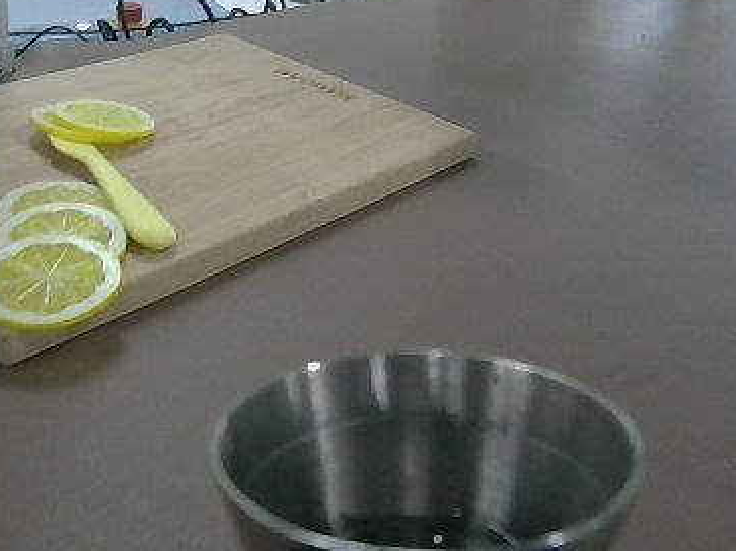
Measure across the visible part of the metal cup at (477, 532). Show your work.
True span: about 3.7 cm
Edges: (240, 532), (613, 532)
Span in the image = 613 - 240 = 373 px
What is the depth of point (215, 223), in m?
0.462
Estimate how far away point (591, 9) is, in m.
0.943
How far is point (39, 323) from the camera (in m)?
0.371
